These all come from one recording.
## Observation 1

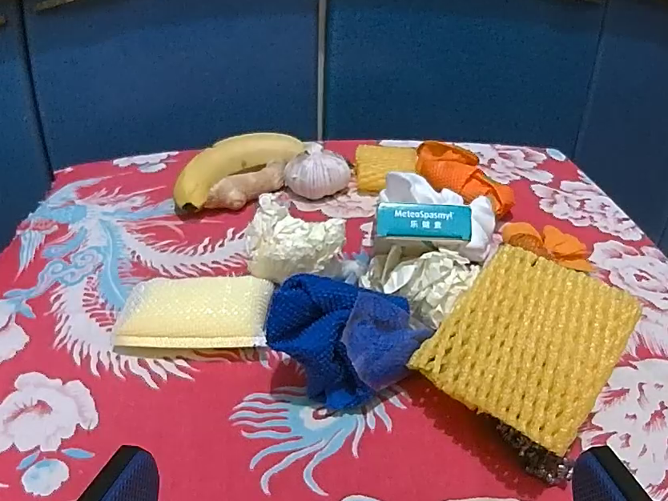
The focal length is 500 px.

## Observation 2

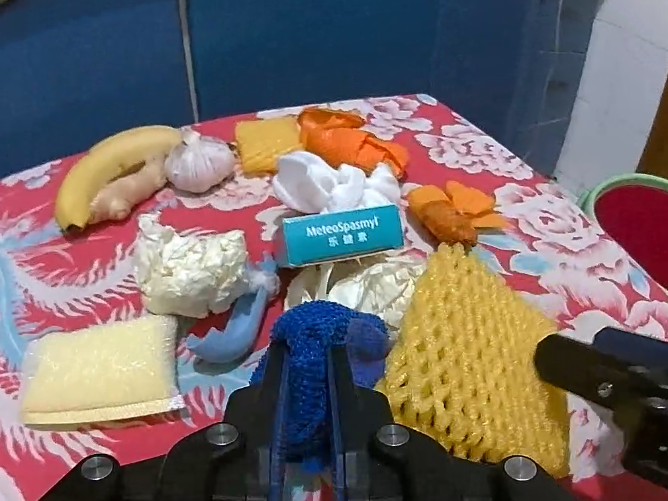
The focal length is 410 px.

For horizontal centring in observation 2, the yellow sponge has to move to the left.
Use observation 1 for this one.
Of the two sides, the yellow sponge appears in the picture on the right.
